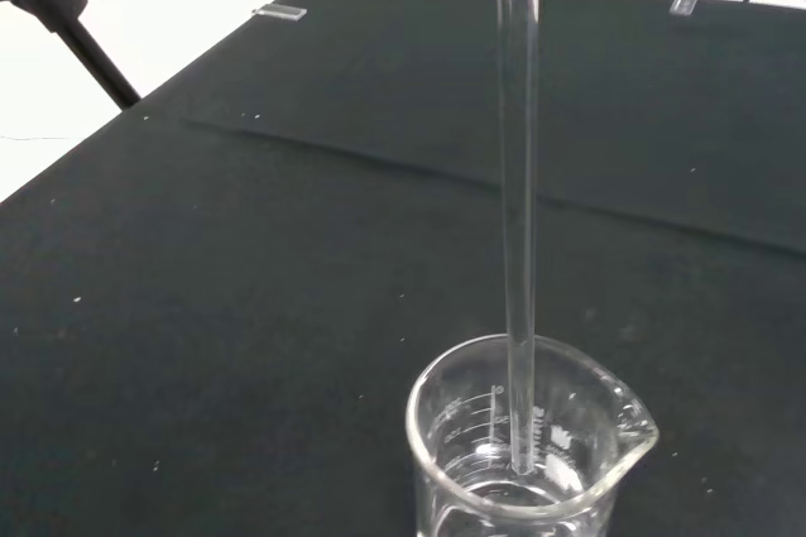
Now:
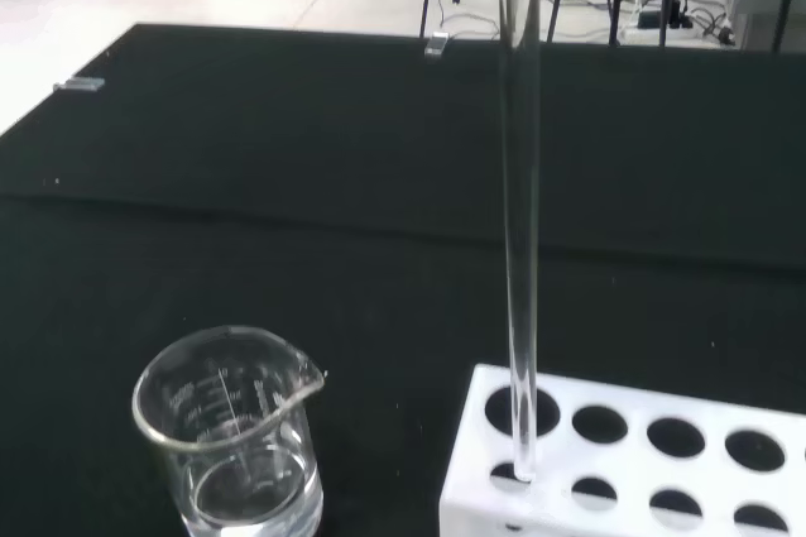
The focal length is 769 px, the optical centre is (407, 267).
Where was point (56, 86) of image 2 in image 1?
[254, 11]
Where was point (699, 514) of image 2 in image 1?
out of view
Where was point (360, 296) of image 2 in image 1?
[614, 297]
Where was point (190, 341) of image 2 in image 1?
[472, 347]
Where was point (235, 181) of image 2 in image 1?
[453, 138]
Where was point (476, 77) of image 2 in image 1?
[738, 44]
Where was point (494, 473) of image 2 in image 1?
out of view
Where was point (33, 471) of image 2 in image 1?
[232, 459]
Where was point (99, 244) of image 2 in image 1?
[303, 193]
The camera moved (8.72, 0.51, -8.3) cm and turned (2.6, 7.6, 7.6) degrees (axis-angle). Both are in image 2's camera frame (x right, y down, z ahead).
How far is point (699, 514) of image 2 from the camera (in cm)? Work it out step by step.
Same point in image 1: out of view, so can't triangulate
Estimated depth ≈ 27.8 cm
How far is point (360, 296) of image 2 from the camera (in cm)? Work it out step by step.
Same point in image 1: (614, 297)
Lens distortion: small
Corrected for the turn = (614, 297) rotated by (-2.6, -7.6, -7.6) degrees = (513, 310)
Shift in x = 513 - 360 = 153 px
Pixels from centre = 513 - 407 = 106 px
Depth = (focal length · move right - pixels from centre · move ahead) / shift = (769 · 8.72 - 106 · (-8.3)) / 153 = (6705.68 - (-879.8)) / 153 = 7585.48 / 153 = 49.6 cm
